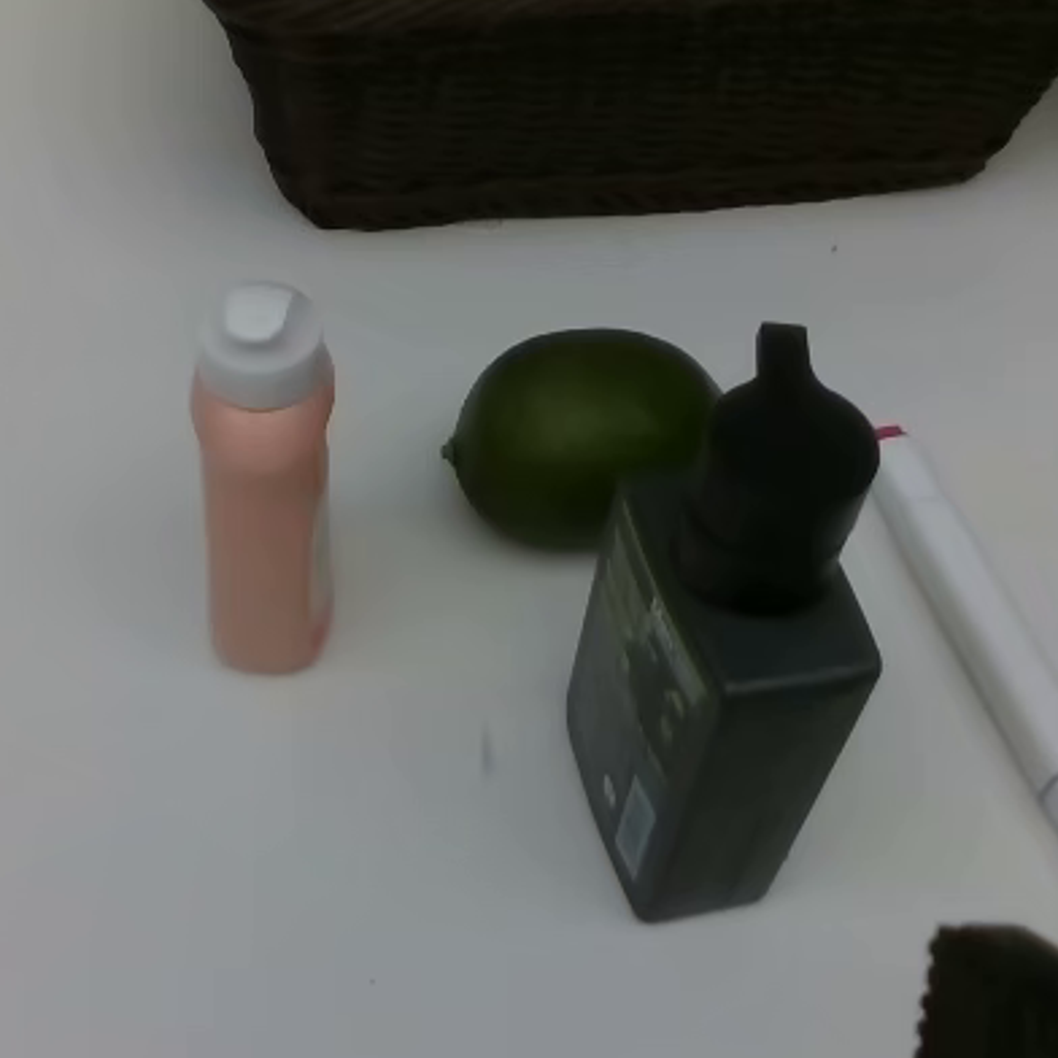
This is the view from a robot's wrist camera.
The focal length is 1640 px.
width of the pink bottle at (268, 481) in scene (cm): 2.9
